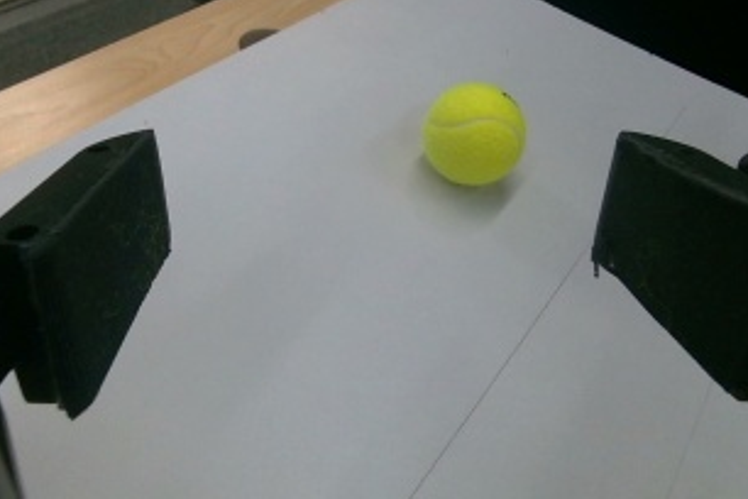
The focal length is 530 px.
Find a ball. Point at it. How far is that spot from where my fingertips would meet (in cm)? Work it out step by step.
Where the fingertips would meet: pixel (372, 182), depth ~ 10.8 cm
Ball: pixel (473, 133), depth ~ 32.1 cm
Ahead = object depth - fingertip depth = 32.1 - 10.8 = 21.3 cm
Right of the fingertips ~ 7.0 cm
Down from the fingertips ~ -3.9 cm
Distance = sqrt(ahead**2 + right**2 + down**2) = sqrt(21.3**2 + 7.0**2 + (-3.9)**2) = 22.8 cm
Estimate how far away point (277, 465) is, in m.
0.237
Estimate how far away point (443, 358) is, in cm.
28.3
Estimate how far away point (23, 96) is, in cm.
40.5
